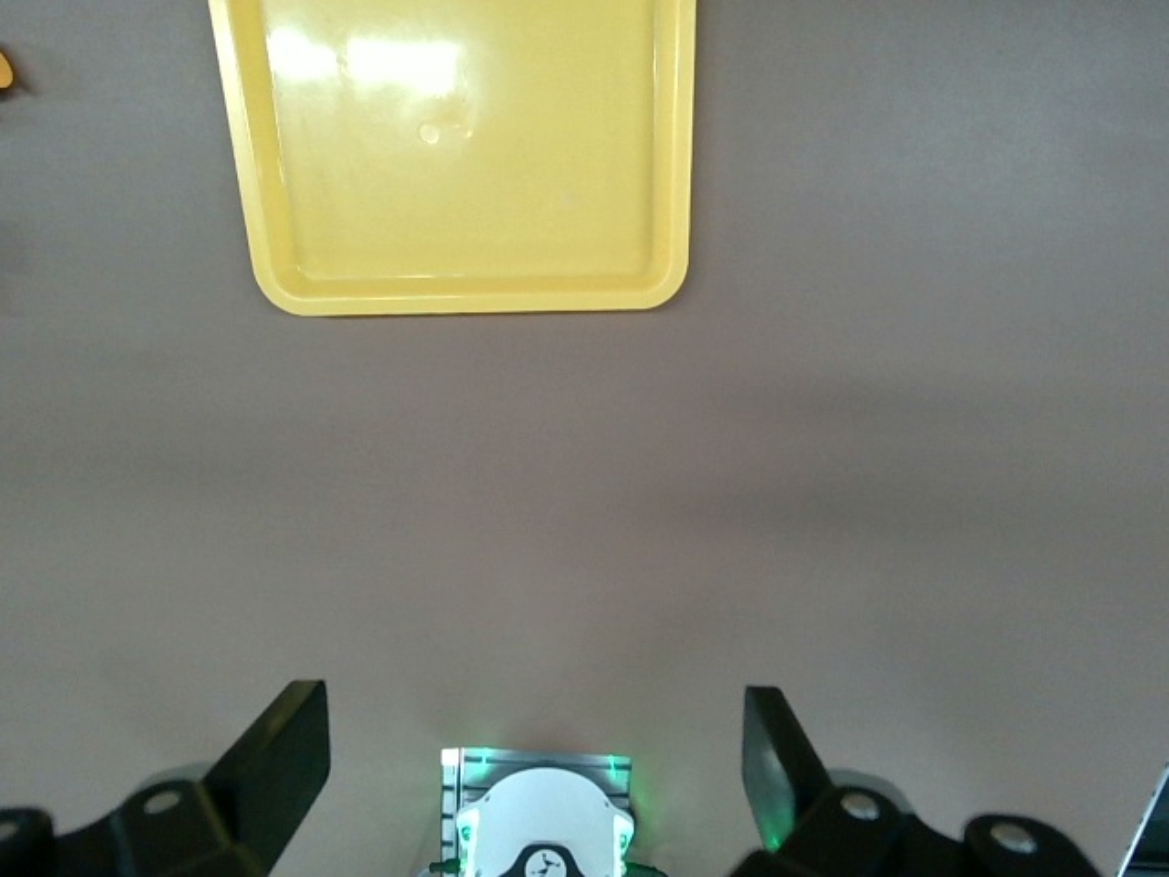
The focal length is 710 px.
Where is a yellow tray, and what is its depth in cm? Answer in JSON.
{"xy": [448, 156], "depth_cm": 54.1}
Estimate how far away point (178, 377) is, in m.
0.59
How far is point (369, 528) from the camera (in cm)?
64.4
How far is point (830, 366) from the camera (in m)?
0.60
